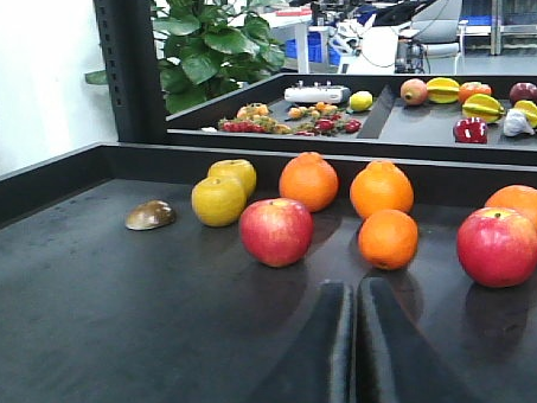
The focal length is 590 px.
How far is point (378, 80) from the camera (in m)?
1.744
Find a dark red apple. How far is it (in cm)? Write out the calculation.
Location: (497, 242)
Edge pixels: (498, 208), (498, 287)
Apparent span = 287 − 208 = 79 px
Real span ≈ 9.3 cm
Depth = focal length × real span / apparent span = 590 × 9.3 / 79 = 69.5 cm
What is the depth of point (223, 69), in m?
2.583
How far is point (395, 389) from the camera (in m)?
0.078
